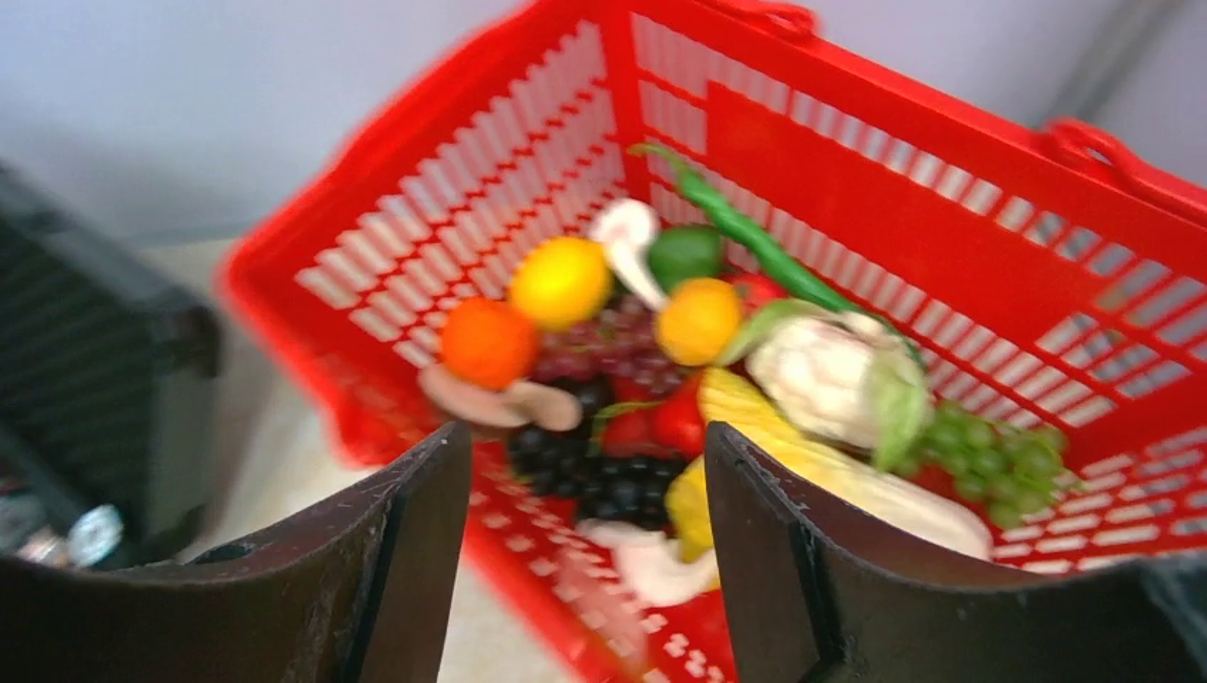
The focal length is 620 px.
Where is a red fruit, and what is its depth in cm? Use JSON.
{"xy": [760, 290], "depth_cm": 45.6}
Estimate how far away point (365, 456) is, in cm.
26.9
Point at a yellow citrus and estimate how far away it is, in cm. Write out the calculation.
Location: (702, 313)
Edges: (673, 360), (723, 282)
Span in pixels = √((723 − 673)² + (360 − 282)²) = 93 px
Actual span ≈ 6.4 cm
Distance from the camera = focal length × actual span ÷ span in pixels = 620 × 6.4 ÷ 93 = 42.7 cm
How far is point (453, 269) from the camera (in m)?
0.44
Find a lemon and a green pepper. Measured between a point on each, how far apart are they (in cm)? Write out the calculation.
Lemon: pixel (560, 290), depth ≈ 45.6 cm
Green pepper: pixel (685, 256), depth ≈ 46.9 cm
Offset across the image ≈ 9.8 cm
Depth offset = 46.9 − 45.6 = 1.3 cm
Distance = √(offset across the image² + depth offset²) = √(9.8² + 1.3²) = 9.9 cm
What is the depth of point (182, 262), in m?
0.66
